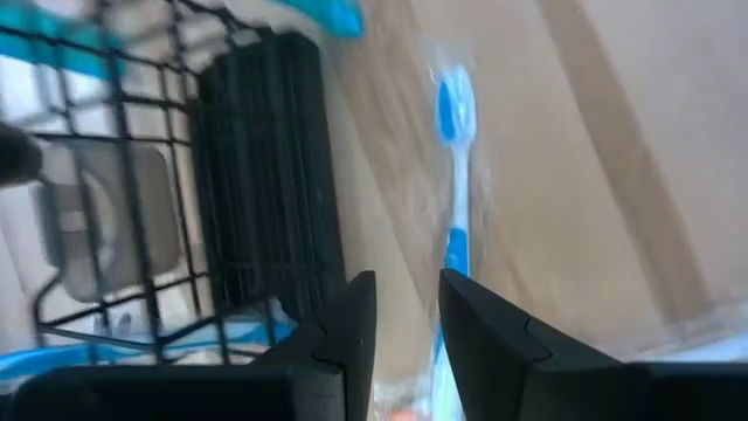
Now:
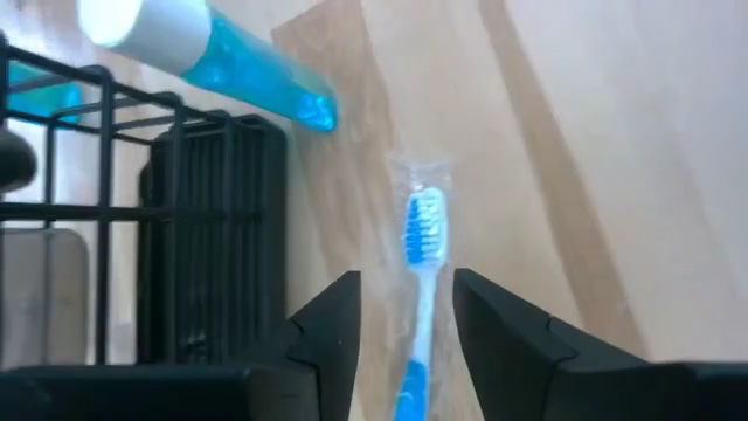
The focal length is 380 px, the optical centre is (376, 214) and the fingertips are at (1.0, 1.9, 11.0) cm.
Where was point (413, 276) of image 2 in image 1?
[448, 151]
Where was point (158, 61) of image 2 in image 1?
out of view
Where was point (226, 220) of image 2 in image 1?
[276, 126]
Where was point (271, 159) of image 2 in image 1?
[308, 68]
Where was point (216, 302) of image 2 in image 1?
[276, 202]
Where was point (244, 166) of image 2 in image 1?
[285, 78]
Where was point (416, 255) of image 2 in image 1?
[449, 131]
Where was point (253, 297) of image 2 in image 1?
[306, 193]
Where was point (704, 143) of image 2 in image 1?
out of view
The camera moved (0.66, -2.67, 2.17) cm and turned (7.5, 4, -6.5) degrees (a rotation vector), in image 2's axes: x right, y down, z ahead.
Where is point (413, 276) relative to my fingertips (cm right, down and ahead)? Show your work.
Same point in image 1: (448, 151)
Lens distortion: small
With the camera's turn undone = (448, 151) rotated by (-7.5, -4, 6.5) degrees = (424, 208)
Shift in y = 208 − 276 = -68 px
Pixels from centre = 208 − 214 = -6 px
Depth = (focal length × move down − pixels from centre × move ahead) / shift = (380 × (-2.67) − (-6) × 2.17) / (-68) = (-1014.6 − (-13.02)) / (-68) = -1001.58 / (-68) = 14.7 cm
Right of the camera = (x − centre x) × depth / focal length = (413 − 376) × 14.7 / 380 = 1.4 cm
Down from the camera = (y − centre y) × depth / focal length = (276 − 214) × 14.7 / 380 = 2.4 cm
Offset = (right, down, depth) − fingertips = (1.4, 2.4, 14.7) − (1.0, 1.9, 11.0) = (0.4, 0.5, 3.7) cm
Would the fingertips close on that exact spot? no
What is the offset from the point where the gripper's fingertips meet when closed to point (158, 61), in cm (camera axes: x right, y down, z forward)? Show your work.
Same point in image 1: out of view, so can't triangulate
Depth by eye ≈ 9.5 cm
Right of the camera = (x − centre x) × depth / focal length = (158 − 376) × 9.5 / 380 = -5.5 cm
Down from the camera = (y − centre y) × depth / focal length = (61 − 214) × 9.5 / 380 = -3.8 cm
Offset = (right, down, depth) − fingertips = (-5.5, -3.8, 9.5) − (1.0, 1.9, 11.0) = (-6.5, -5.7, -1.5) cm
Would the fingertips close on that exact spot? no
